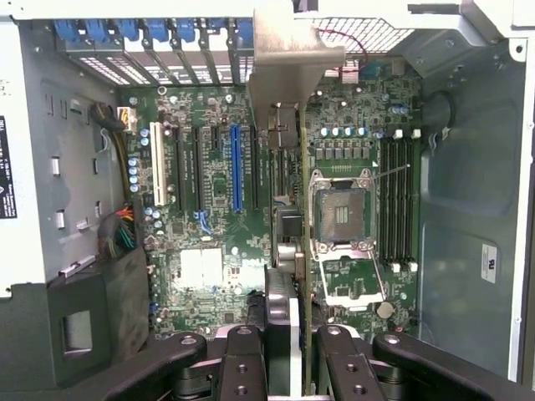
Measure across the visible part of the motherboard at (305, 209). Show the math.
Real size: about 30.3 cm
Opposite edges: (144, 218), (417, 204)
Apparent size = sqrt((417 - 144)^2 + (218 - 204)^2) = 273 px
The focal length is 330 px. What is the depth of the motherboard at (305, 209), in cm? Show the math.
Depth = focal length * real size / apparent size = 330 * 30.3 / 273 = 36.6 cm
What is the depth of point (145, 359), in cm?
8.9
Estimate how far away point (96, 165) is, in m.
0.30
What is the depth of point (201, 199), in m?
0.36
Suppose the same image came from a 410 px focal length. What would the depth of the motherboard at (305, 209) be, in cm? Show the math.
Depth = focal length * real size / apparent size = 410 * 30.3 / 273 = 45.5 cm
